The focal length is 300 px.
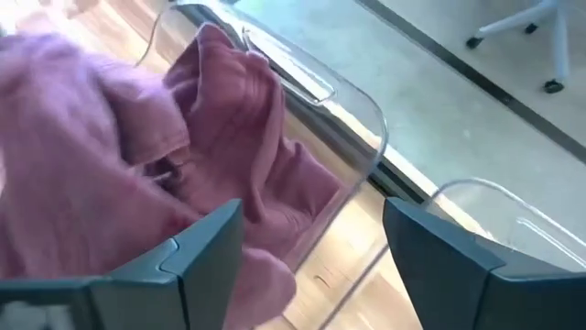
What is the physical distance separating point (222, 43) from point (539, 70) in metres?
1.74

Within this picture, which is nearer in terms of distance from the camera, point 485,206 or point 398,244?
point 398,244

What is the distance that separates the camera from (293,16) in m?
1.45

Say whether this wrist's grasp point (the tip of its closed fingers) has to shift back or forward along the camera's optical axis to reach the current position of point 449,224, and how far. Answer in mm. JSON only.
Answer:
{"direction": "back", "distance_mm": 25}

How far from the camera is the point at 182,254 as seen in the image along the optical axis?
0.215 ft

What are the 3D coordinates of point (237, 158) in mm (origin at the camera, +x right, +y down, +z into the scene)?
(-34, -4, 187)

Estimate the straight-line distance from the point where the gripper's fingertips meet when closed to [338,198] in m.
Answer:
0.15

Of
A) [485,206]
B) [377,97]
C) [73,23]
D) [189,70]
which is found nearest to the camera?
[189,70]

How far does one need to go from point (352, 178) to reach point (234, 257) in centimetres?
18.9

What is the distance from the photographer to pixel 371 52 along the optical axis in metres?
1.38

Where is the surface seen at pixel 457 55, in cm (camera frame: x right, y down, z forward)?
(78.4, -51.3, 139.4)

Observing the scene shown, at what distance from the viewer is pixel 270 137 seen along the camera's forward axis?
192mm

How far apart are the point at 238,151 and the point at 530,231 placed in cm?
131.1

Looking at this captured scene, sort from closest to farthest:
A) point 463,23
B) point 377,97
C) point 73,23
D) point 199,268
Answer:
point 199,268, point 73,23, point 377,97, point 463,23

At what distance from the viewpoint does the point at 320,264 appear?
0.780 ft

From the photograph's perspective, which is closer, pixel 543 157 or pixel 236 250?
pixel 236 250

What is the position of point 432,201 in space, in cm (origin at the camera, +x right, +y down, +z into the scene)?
(11.7, 3.1, 24.6)

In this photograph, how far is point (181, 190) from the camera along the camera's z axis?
0.547 ft

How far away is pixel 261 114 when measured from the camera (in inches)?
7.51

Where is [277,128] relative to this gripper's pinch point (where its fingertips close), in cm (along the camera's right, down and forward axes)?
(-1.9, -4.2, 8.6)

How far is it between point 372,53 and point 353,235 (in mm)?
1308

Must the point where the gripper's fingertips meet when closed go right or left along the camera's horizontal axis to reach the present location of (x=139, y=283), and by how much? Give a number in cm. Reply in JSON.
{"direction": "left", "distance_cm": 3.3}

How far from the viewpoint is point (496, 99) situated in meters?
1.31

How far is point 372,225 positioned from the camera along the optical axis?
0.25 metres

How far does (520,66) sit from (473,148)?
54.7cm

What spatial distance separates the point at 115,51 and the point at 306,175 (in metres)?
0.25
